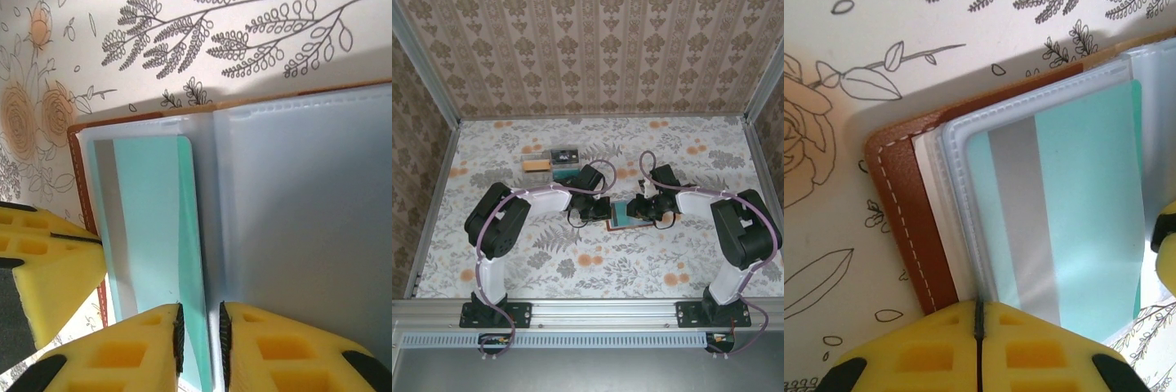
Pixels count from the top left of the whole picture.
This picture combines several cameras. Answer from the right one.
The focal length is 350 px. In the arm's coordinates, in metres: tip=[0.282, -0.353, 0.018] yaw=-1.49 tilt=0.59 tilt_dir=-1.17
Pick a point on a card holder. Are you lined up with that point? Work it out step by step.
Card holder: at (908, 222)
Going straight down, the gripper lands at: (970, 310)
Gap right in the image ~ -0.018 m
Gap up in the image ~ 0.032 m
Image right, in the arm's axes = (cos(yaw), sin(yaw)) = (cos(-1.49), sin(-1.49)) = (0.081, -0.997)
Image up, in the arm's axes = (-sin(yaw), cos(yaw)) = (0.997, 0.081)
Move = gap right * image right + gap up * image up = -0.018 * (0.081, -0.997) + 0.032 * (0.997, 0.081) = (0.030, 0.021) m
Goal = tip + move = (0.282, -0.353) + (0.030, 0.021) = (0.312, -0.332) m
Distance to move = sqrt(0.030**2 + 0.021**2) = 0.037 m
Lined up (within 0.02 m)? 0.037 >= 0.02, so no
